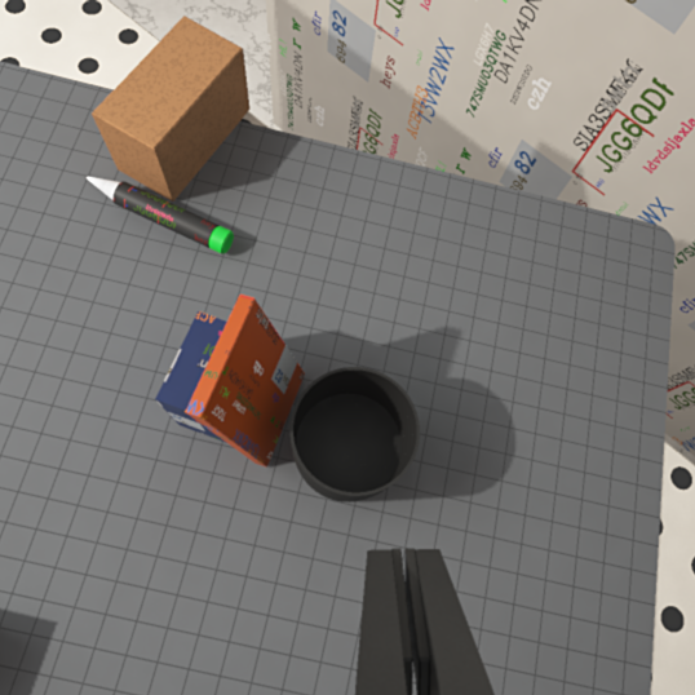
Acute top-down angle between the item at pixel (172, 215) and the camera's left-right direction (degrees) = 25
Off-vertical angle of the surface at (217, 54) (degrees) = 90
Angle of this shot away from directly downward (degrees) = 19
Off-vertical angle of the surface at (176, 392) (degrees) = 90
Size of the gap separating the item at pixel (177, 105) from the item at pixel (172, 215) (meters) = 0.005
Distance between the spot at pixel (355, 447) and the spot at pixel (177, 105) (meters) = 0.218
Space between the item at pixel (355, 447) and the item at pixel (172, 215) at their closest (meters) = 0.108
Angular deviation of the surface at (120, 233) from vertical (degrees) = 90
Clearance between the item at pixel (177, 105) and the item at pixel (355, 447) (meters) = 0.157
